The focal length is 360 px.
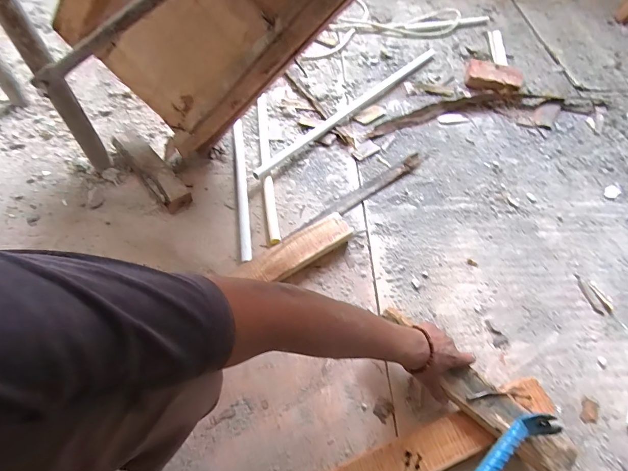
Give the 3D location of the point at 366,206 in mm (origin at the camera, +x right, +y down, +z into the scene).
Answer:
(119, -67, 818)

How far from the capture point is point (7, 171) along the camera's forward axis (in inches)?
30.90

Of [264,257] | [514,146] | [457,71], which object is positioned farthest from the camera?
[457,71]

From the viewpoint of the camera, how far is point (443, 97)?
1048 millimetres

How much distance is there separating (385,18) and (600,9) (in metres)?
0.871

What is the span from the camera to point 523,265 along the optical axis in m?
0.767

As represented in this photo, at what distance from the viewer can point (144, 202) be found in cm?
76.8

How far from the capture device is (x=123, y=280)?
0.222m

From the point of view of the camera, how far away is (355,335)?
1.262 ft

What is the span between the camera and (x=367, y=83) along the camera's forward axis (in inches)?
41.36

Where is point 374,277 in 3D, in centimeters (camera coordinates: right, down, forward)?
(12.1, 8.3, 72.2)

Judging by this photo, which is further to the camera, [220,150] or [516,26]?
[516,26]

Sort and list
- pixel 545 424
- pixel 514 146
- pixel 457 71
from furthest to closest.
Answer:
1. pixel 457 71
2. pixel 514 146
3. pixel 545 424

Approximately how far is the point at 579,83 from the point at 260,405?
1.311m

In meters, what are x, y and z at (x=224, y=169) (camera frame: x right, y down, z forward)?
(-0.210, -0.156, 0.847)

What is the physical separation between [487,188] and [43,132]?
3.510ft

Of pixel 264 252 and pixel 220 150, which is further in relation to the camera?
pixel 220 150

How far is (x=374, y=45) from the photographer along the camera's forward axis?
1.175m

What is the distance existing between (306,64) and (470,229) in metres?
0.692

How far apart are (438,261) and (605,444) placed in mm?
396

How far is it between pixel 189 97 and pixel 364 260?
49.3 centimetres

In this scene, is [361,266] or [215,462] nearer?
[215,462]

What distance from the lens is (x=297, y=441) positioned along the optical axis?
56.2cm
